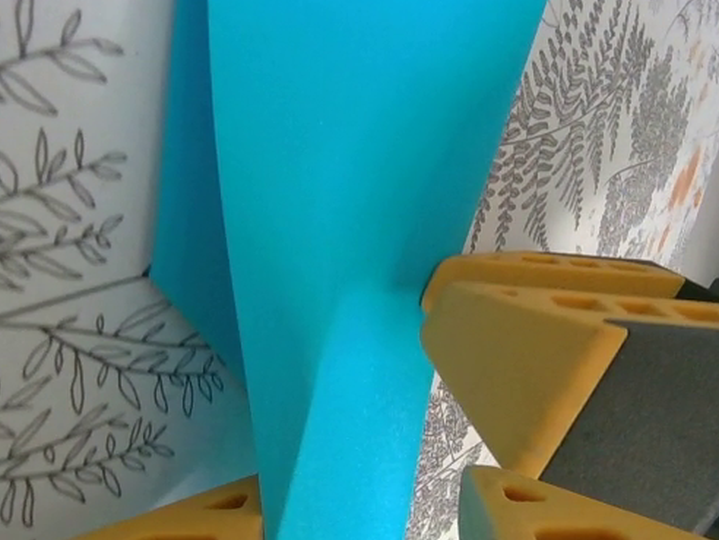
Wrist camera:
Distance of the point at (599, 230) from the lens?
Around 27.0 centimeters
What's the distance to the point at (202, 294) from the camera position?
Around 9.0 centimeters
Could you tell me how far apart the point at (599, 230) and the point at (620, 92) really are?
Around 6.6 centimeters
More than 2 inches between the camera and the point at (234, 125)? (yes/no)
Yes
